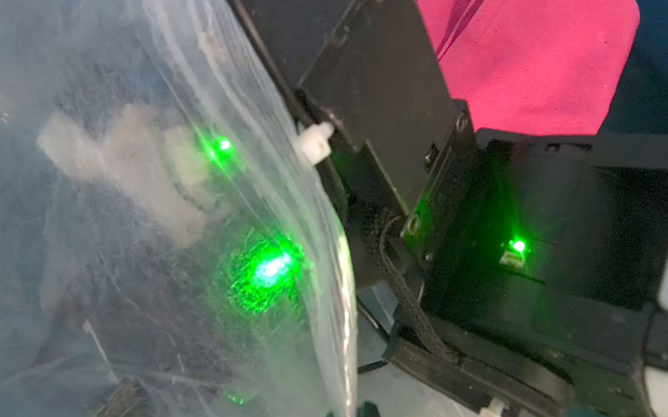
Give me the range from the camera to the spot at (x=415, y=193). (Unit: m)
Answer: Maybe 0.114 m.
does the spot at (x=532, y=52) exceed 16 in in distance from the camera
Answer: No.
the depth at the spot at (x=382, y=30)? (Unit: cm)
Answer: Its depth is about 10.0 cm.
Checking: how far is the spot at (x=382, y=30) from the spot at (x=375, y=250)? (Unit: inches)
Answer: 2.2 in
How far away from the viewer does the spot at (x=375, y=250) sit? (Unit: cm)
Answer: I'd estimate 11.6 cm.
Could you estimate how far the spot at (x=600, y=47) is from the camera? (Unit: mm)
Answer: Roughly 328 mm from the viewpoint.
